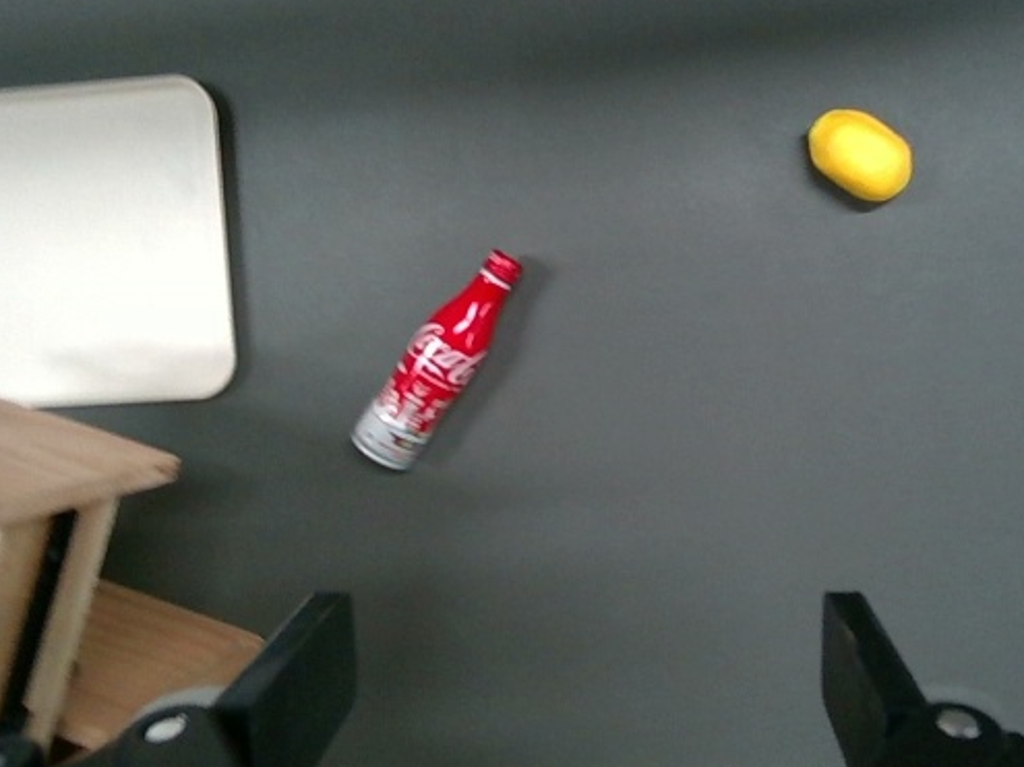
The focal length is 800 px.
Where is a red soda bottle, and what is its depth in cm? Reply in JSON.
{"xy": [435, 360], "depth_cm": 61.2}
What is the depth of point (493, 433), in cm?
65.7
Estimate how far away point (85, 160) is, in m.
0.672
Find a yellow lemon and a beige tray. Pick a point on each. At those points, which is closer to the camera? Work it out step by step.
Yellow lemon: pixel (859, 156), depth ≈ 59.1 cm
Beige tray: pixel (85, 240), depth ≈ 67.6 cm
Comparison: 59.1 < 67.6
Closer to the camera: yellow lemon
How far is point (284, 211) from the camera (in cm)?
66.2
